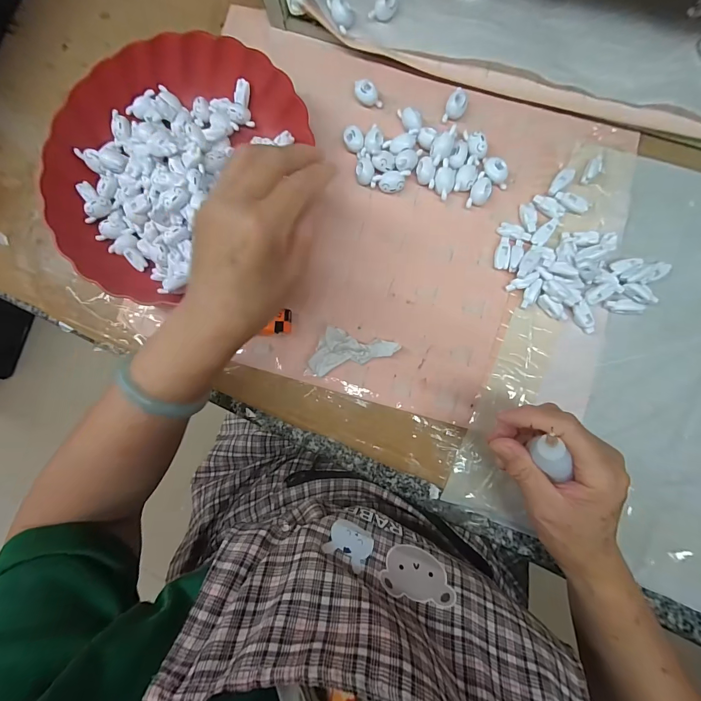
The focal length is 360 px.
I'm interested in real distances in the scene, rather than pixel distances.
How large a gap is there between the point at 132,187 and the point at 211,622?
1.174 feet

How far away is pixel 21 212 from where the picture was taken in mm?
382

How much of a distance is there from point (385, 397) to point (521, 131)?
0.28 m

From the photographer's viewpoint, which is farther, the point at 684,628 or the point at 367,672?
the point at 684,628

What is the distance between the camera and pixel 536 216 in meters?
0.32

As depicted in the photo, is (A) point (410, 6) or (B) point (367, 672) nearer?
(B) point (367, 672)

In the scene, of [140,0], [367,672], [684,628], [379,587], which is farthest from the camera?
[140,0]

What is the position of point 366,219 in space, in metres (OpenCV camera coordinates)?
(0.016, -0.126, 0.344)

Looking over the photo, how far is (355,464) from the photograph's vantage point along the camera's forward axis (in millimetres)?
333

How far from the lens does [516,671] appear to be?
212 millimetres

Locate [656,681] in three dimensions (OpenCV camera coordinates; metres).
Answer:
(0.216, 0.234, 0.253)

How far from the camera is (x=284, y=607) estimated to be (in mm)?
200

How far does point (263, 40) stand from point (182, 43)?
8.7 cm

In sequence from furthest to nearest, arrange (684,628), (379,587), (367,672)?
(684,628) → (379,587) → (367,672)

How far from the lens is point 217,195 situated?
217 millimetres

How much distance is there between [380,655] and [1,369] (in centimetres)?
154.2

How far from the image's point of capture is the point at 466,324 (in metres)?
0.33

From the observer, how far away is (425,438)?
1.056ft

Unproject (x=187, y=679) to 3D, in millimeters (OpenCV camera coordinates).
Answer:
(-79, 161, 175)

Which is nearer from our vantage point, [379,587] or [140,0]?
[379,587]

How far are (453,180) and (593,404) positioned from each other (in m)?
0.24

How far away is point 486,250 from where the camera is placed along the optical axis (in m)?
0.33

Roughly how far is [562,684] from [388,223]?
35.7cm
